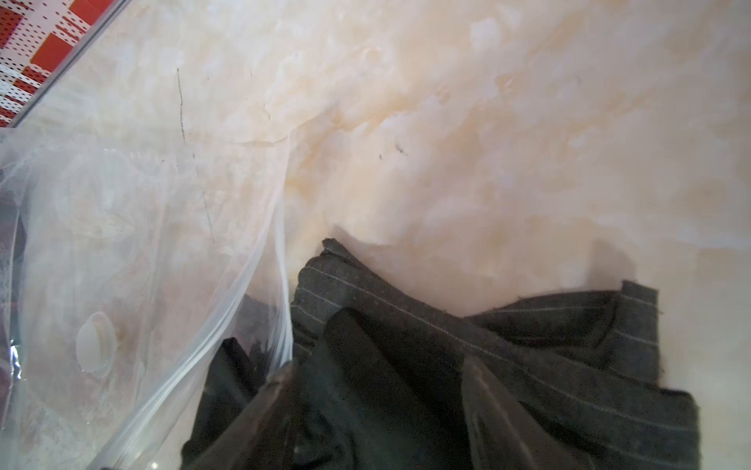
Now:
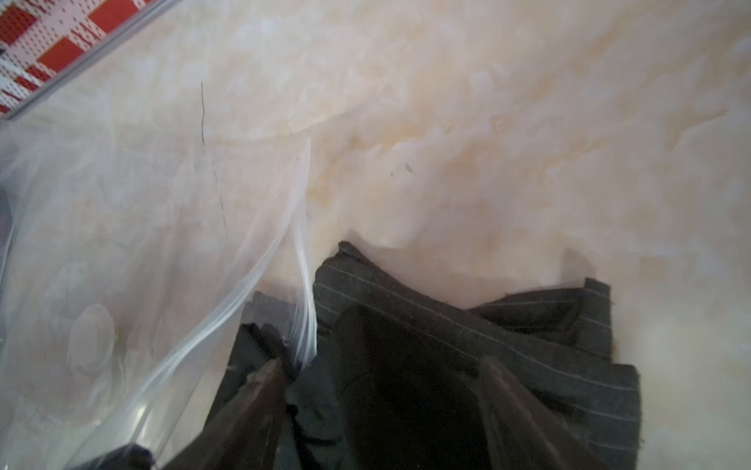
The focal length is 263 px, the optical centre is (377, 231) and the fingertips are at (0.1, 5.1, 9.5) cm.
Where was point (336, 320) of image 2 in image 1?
[322, 329]
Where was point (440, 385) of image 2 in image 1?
[437, 410]
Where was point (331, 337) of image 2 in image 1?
[317, 347]
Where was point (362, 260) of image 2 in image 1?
[349, 260]
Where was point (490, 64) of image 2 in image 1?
[496, 8]
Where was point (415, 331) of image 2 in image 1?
[409, 345]
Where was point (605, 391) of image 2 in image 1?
[650, 431]
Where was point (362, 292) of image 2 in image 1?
[347, 298]
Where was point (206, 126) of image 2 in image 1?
[185, 116]
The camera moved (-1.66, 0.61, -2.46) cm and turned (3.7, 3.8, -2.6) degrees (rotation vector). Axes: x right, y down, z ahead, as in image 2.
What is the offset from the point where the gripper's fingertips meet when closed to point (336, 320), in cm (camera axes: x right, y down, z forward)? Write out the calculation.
Match in image 1: (322, 329)
Lens distortion: small
Corrected for the turn = (322, 329) rotated by (-3.7, -3.8, 2.6) degrees = (297, 348)
Disparity in x = 297 - 336 = -39 px
Pixels from centre = 297 - 377 = -80 px
Depth = (focal length · move right - pixels from centre · move ahead) / disparity = (263 · (-1.66) - (-80) · (-2.46)) / (-39) = (-436.58 - 196.8) / (-39) = -633.38 / (-39) = 16.2 cm
Right of the camera ≈ -2.6 cm
Down from the camera ≈ 5.1 cm
Offset = (right, down, depth) - fingertips = (-2.6, 5.1, 16.2) - (0.1, 5.1, 9.5) = (-2.7, 0.0, 6.7) cm
Between the fingers? no
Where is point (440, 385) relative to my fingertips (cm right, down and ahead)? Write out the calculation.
Match in image 1: (437, 410)
Lens distortion: small
Corrected for the turn = (437, 410) rotated by (-3.7, -3.8, 2.6) degrees = (413, 436)
Disparity in y = 436 - 385 = 51 px
Pixels from centre = 436 - 231 = 205 px
Depth = (focal length · move down - pixels from centre · move ahead) / disparity = (263 · 0.61 - 205 · (-2.46)) / 51 = (160.43 - (-504.3)) / 51 = 664.73 / 51 = 13.0 cm
Right of the camera ≈ 3.1 cm
Down from the camera ≈ 7.1 cm
Offset = (right, down, depth) - fingertips = (3.1, 7.1, 13.0) - (0.1, 5.1, 9.5) = (3.0, 2.0, 3.5) cm
Between the fingers? no
